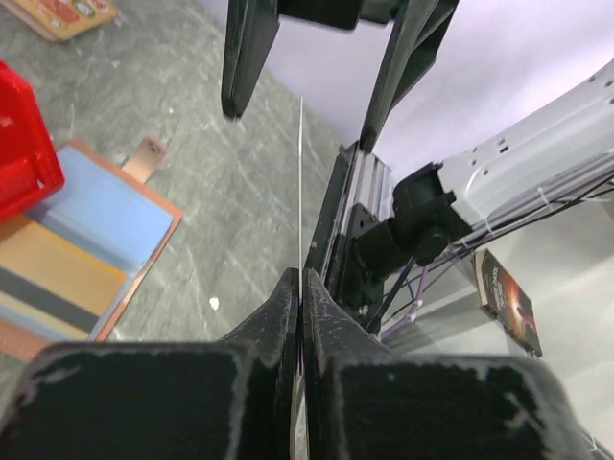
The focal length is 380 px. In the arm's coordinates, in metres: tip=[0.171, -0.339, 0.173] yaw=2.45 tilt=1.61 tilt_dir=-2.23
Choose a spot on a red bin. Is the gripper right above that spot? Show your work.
Red bin: at (31, 172)
Spot straight below the gripper: (148, 393)
Error right in the image: about -0.119 m
Error up in the image: about 0.089 m
Image right, in the arm's axes = (cos(yaw), sin(yaw)) = (cos(2.45), sin(2.45)) = (-0.770, 0.638)
Image up, in the arm's axes = (-sin(yaw), cos(yaw)) = (-0.638, -0.770)
Move = error right * image right + error up * image up = -0.119 * (-0.770, 0.638) + 0.089 * (-0.638, -0.770) = (0.035, -0.144) m
Target = tip + move = (0.171, -0.339) + (0.035, -0.144) = (0.206, -0.483) m
Length of the move = sqrt(0.035^2 + (-0.144)^2) = 0.148 m
Lined up (within 0.02 m)? 0.148 >= 0.02, so no
